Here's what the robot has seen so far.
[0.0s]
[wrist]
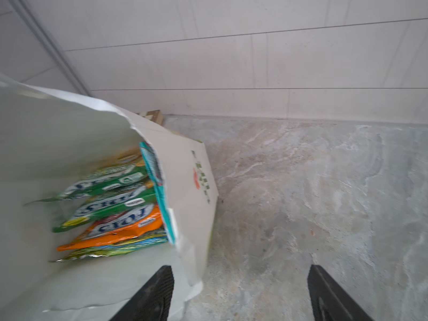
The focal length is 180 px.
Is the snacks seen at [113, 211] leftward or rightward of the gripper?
left
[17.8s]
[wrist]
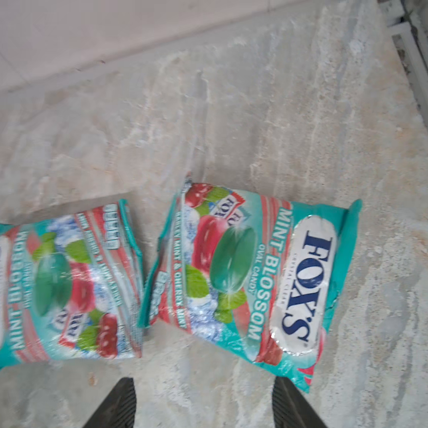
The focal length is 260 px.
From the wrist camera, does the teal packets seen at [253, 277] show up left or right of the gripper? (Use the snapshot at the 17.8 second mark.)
right
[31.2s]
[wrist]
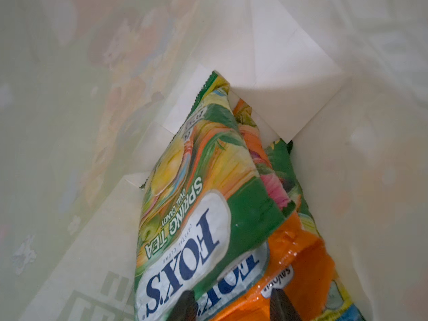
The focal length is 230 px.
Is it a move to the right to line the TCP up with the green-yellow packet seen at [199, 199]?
No.
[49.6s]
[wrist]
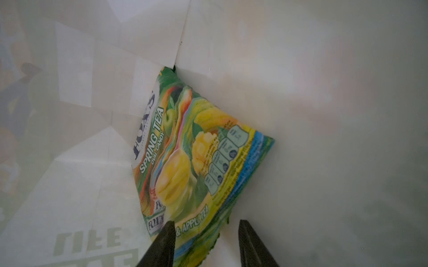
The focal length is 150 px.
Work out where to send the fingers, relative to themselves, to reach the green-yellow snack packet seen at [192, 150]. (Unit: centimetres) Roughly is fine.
left 1, up 4, forward 3
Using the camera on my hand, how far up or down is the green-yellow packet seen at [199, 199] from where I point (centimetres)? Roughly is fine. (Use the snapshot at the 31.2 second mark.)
up 1
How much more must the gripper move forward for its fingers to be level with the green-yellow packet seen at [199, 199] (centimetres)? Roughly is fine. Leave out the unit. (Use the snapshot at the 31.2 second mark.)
6
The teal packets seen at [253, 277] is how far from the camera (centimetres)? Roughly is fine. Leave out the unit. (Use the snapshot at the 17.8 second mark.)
20
